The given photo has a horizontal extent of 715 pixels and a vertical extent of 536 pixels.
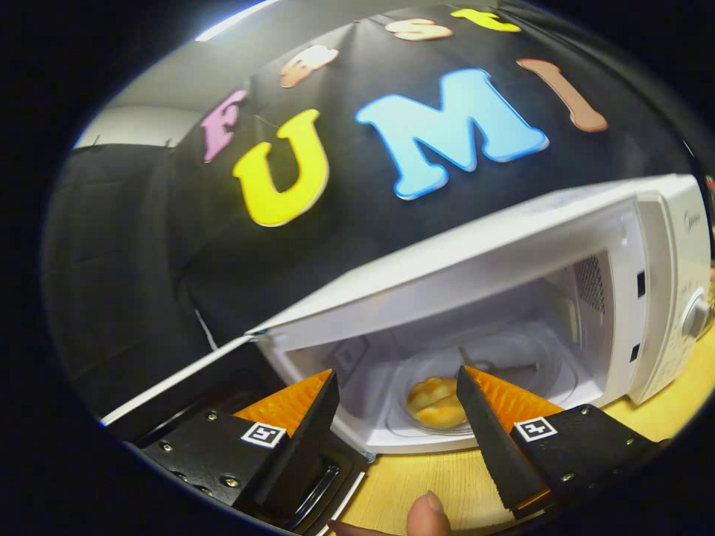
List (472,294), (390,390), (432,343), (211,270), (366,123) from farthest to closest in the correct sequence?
(211,270) → (366,123) → (432,343) → (390,390) → (472,294)

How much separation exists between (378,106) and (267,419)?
614 millimetres

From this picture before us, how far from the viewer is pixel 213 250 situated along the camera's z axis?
67.5 centimetres

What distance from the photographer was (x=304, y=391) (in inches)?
4.73

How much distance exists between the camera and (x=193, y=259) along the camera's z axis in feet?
2.356

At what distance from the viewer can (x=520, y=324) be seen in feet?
0.998

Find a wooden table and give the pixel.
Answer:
(688, 387)

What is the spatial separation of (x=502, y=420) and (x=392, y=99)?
620mm

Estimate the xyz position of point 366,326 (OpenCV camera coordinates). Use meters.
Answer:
(0.004, 0.039, 0.137)

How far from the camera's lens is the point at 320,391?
119 mm

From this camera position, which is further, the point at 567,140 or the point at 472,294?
the point at 567,140

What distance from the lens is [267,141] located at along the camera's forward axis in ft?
1.876

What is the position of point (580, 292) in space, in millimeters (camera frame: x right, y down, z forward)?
(204, 24, 155)

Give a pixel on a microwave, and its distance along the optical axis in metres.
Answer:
(584, 298), 0.149 metres

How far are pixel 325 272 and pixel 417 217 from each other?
0.813 feet

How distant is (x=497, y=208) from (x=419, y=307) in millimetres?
384

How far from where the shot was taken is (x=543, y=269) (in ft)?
0.319

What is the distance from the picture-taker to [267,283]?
621 millimetres

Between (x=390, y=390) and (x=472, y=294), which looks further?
(x=390, y=390)
